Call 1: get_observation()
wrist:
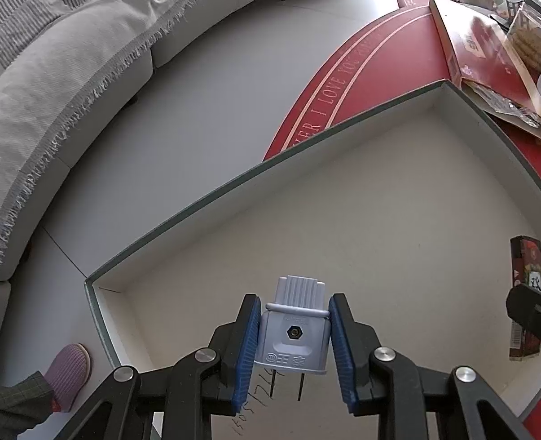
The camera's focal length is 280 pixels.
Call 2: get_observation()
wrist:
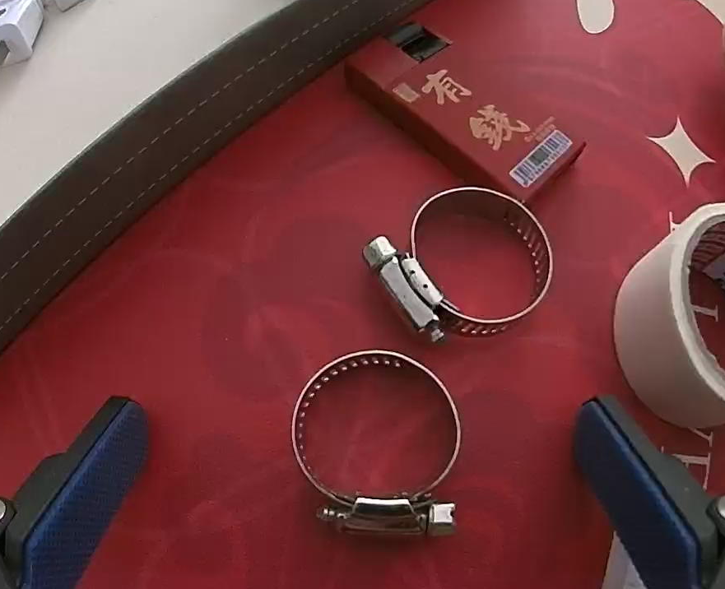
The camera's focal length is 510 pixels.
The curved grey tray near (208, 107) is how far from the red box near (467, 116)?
Approx. 2.7 in
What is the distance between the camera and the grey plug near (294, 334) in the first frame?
Approx. 4.2 in
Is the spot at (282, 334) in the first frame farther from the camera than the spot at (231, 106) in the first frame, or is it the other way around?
The spot at (231, 106) in the first frame
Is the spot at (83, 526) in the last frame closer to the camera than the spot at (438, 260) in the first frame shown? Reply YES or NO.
YES
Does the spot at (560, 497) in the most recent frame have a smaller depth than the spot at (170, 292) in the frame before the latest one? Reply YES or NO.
YES
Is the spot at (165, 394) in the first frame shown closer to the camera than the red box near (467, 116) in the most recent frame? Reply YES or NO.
YES
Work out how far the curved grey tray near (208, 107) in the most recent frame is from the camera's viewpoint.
Approx. 4.6 in
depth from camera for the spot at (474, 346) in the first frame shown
Approx. 4.6 in
